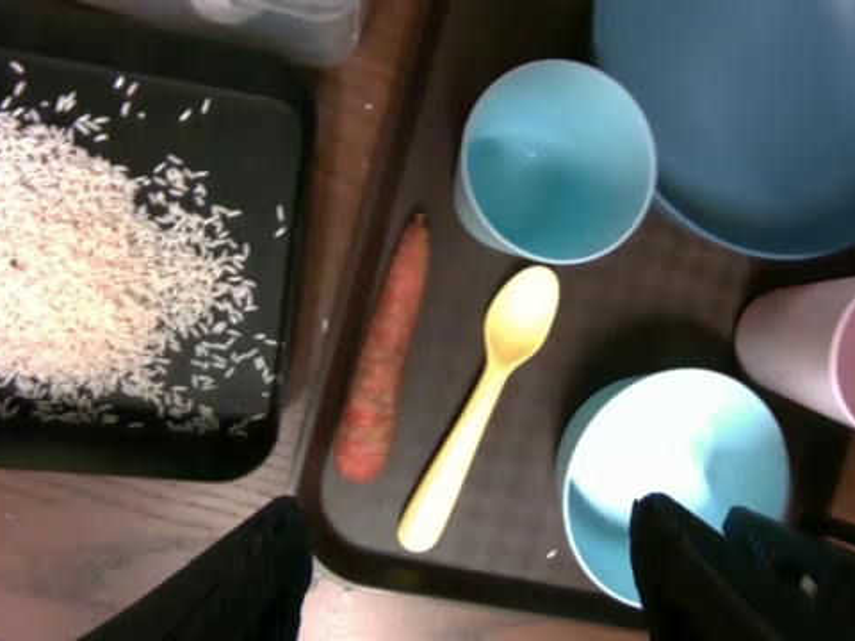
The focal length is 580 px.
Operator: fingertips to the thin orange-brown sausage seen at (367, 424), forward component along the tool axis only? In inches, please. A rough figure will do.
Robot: 6 in or so.
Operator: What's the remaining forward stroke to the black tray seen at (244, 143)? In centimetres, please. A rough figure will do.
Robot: Looks like 22 cm.
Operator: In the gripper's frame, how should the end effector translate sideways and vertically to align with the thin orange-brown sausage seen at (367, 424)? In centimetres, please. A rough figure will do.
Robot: The gripper should go 5 cm left and 9 cm down.
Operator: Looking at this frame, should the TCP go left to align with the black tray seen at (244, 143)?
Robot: Yes
